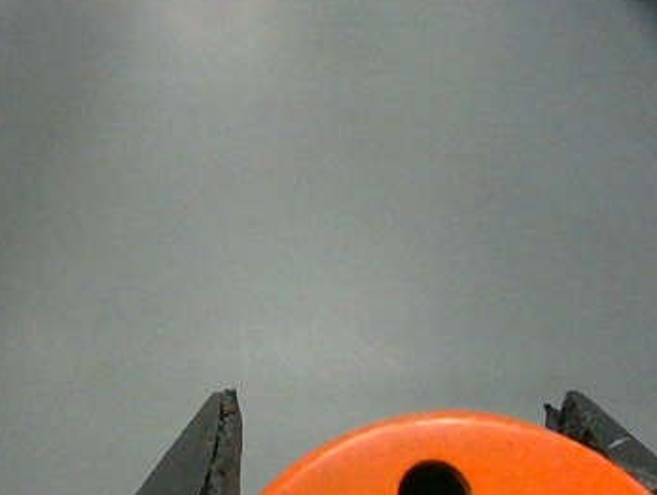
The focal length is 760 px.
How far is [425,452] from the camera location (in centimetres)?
6.6

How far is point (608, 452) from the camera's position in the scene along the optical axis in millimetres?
79

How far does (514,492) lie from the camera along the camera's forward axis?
0.065m

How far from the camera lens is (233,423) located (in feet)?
0.298
